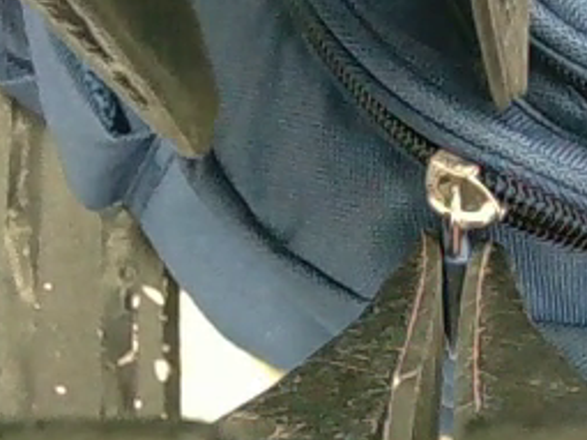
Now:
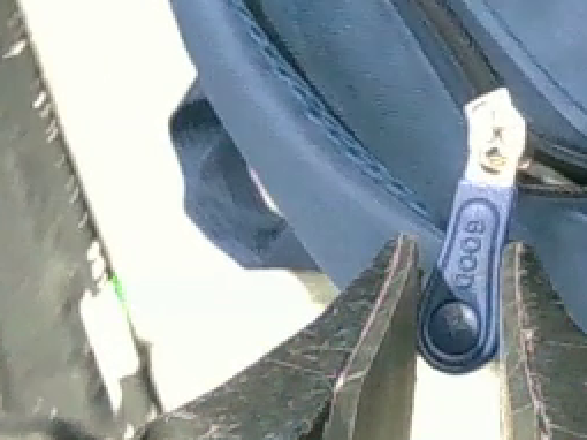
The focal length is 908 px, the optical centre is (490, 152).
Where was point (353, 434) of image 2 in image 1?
on the gripper
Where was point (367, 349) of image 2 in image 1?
on the gripper
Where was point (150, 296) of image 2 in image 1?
hidden
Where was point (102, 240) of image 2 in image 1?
out of view
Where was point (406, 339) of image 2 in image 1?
on the gripper
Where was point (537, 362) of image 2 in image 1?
on the gripper
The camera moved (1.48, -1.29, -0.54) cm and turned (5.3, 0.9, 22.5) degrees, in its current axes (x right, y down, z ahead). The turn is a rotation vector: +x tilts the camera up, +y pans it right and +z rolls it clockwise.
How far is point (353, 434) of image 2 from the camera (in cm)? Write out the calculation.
In image 1: it moves with the camera, so can't triangulate
Estimated depth ≈ 7.7 cm
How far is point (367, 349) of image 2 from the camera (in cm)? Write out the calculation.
In image 1: it moves with the camera, so can't triangulate
Estimated depth ≈ 9.6 cm
